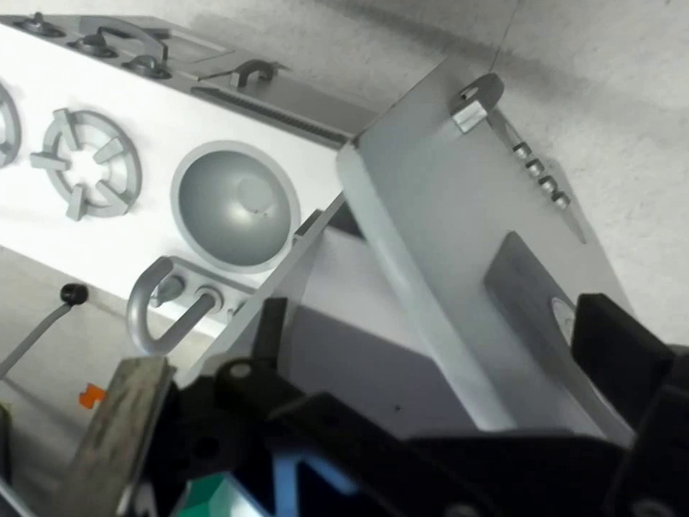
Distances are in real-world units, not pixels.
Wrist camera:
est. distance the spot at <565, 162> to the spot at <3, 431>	200 centimetres.
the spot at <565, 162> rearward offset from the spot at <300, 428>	91 centimetres.
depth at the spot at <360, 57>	101 centimetres.
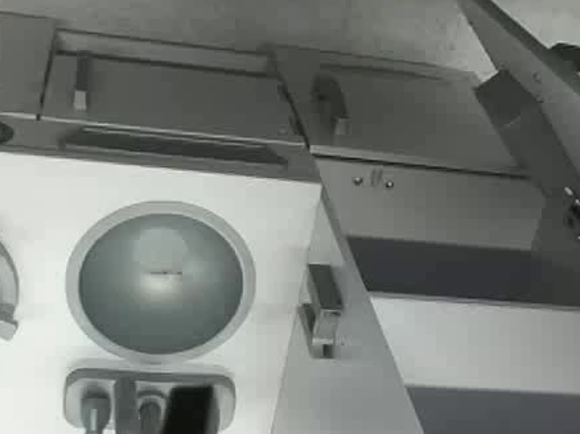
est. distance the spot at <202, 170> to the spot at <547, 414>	35 centimetres.
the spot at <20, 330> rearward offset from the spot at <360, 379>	17 centimetres.
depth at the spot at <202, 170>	84 centimetres.
